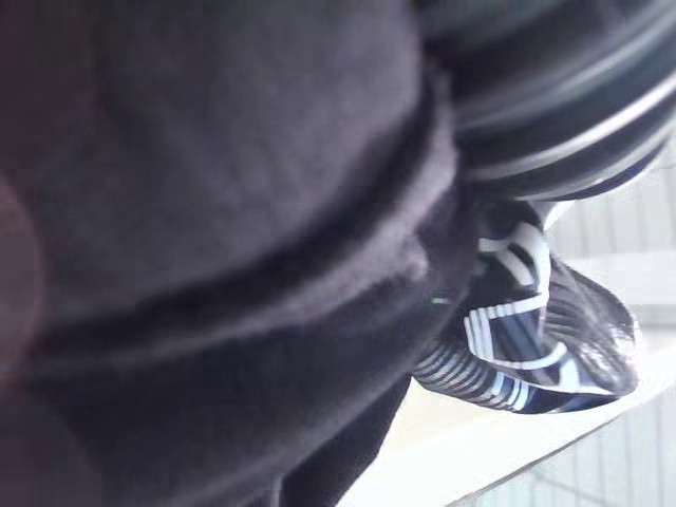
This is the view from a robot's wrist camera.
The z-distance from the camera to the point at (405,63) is 4.6cm.
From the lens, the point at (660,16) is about 6.4cm away.
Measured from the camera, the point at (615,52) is 4.8cm away.
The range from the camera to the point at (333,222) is 4.9cm.
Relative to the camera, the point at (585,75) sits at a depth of 5.0cm.
